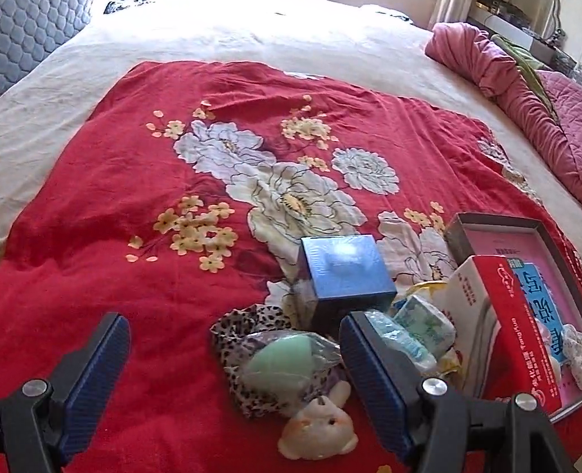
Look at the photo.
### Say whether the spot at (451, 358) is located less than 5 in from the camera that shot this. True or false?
False

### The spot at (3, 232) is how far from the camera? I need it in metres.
Roughly 0.291 m

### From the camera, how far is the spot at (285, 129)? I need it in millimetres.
Roughly 538 mm

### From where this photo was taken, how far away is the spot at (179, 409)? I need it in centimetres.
Roughly 24.6 cm

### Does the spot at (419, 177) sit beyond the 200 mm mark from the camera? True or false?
True

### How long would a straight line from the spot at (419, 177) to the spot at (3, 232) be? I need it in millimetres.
Roughly 591 mm

